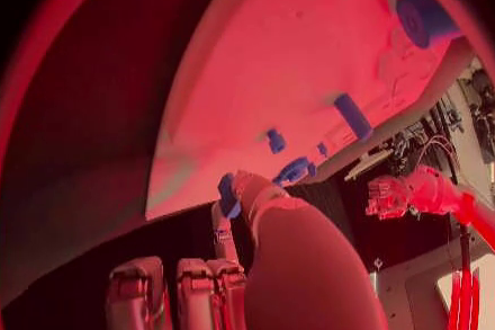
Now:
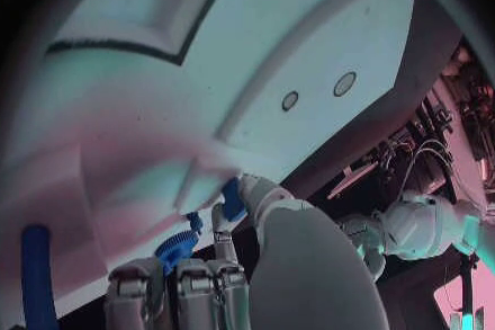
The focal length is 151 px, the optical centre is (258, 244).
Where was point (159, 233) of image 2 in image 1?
[304, 149]
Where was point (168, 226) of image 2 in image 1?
[310, 146]
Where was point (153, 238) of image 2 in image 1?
[300, 151]
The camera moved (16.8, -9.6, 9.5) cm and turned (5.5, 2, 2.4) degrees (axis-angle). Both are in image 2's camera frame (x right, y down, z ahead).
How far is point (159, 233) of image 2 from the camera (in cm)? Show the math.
In image 1: (304, 149)
Lens distortion: too large to triangulate
Depth by eye ~ 13.9 cm
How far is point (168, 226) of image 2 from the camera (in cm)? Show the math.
In image 1: (310, 146)
Lens distortion: too large to triangulate
Depth by eye ~ 14.1 cm
